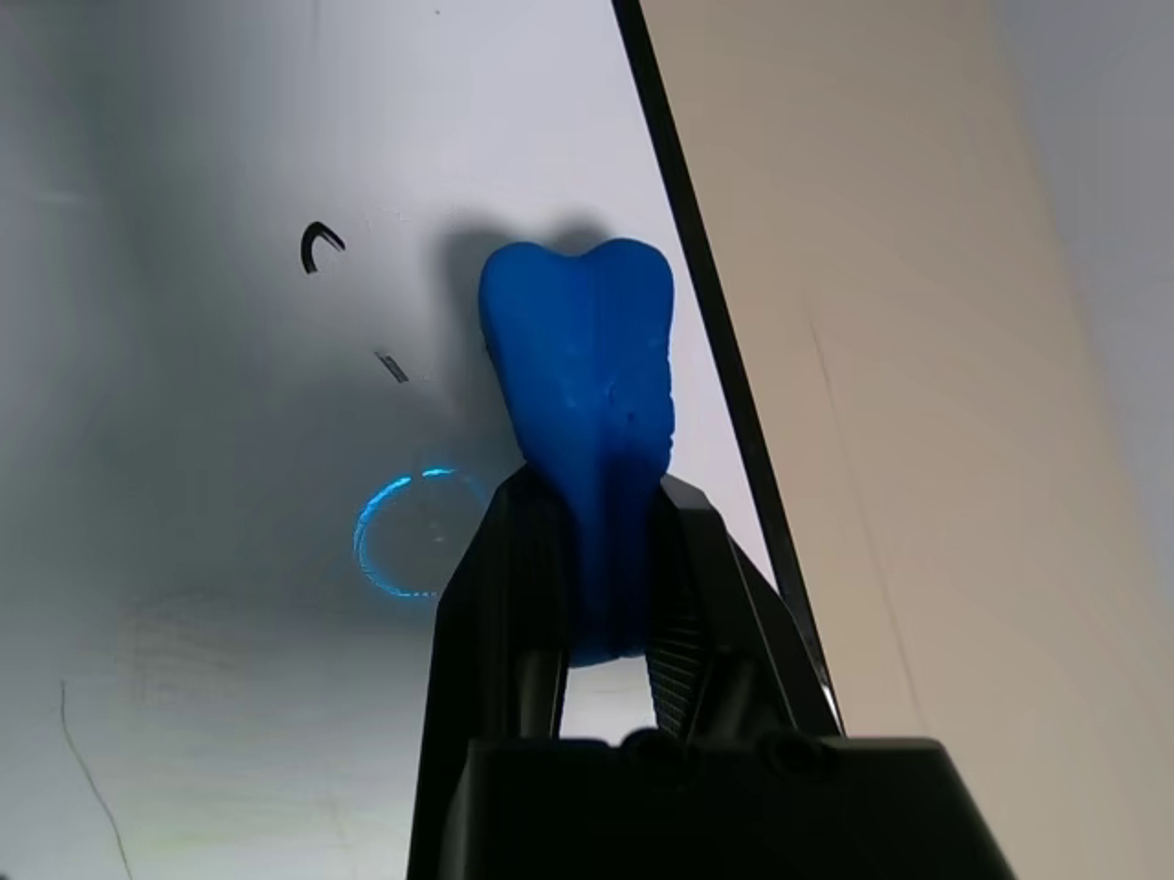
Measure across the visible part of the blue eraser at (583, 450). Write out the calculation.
Physical size ≈ 6.7 cm
Opposite edges: (574, 258), (594, 662)
Apparent size = √((594 - 574)² + (662 - 258)²) = 404 px
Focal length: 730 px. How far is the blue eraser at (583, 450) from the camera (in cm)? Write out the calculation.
Depth = focal length × physical size / apparent size = 730 × 6.7 / 404 = 12.1 cm
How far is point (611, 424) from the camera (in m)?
0.118
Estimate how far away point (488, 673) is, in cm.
8.0
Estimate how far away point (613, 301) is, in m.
0.122
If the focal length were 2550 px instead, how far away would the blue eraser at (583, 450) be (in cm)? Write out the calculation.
Depth = focal length × physical size / apparent size = 2550 × 6.7 / 404 = 42.3 cm
